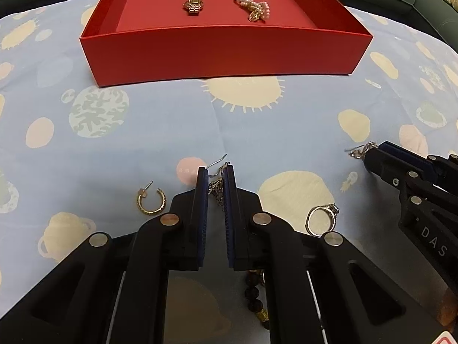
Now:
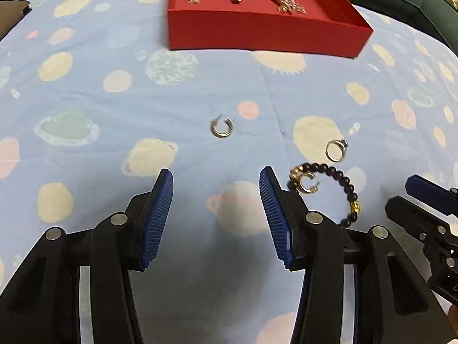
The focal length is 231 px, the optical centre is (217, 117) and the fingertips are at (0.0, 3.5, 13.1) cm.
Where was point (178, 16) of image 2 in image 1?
[101, 42]
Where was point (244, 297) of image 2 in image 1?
out of view
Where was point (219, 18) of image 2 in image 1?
[161, 38]
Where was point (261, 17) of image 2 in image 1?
[221, 32]
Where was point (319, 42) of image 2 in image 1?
[302, 57]
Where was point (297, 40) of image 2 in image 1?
[271, 58]
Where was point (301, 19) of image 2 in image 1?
[276, 28]
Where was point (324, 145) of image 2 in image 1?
[305, 214]
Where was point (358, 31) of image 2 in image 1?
[354, 39]
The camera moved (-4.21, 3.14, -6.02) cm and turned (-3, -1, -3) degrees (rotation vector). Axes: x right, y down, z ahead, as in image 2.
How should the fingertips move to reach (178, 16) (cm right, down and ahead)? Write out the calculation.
In image 1: (101, 42)
Lens distortion: too large to triangulate
Estimated depth ~ 19.3 cm
Right of the camera ~ -3.5 cm
Down from the camera ~ -9.1 cm
From the fingertips = (right, down, depth) - fingertips = (-3.5, -9.1, 19.3) - (0.0, 3.5, 13.1) = (-3.5, -12.6, 6.2) cm
If I closed now, would that point be between the fingertips? no
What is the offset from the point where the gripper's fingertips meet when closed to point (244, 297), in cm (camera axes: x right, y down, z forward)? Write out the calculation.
In image 1: out of view, so can't triangulate
Estimated depth ~ 11.9 cm
Right of the camera ~ 1.8 cm
Down from the camera ~ 11.9 cm
From the fingertips = (right, down, depth) - fingertips = (1.8, 11.9, 11.9) - (0.0, 3.5, 13.1) = (1.8, 8.4, -1.2) cm
If I closed now, would that point be between the fingertips? no
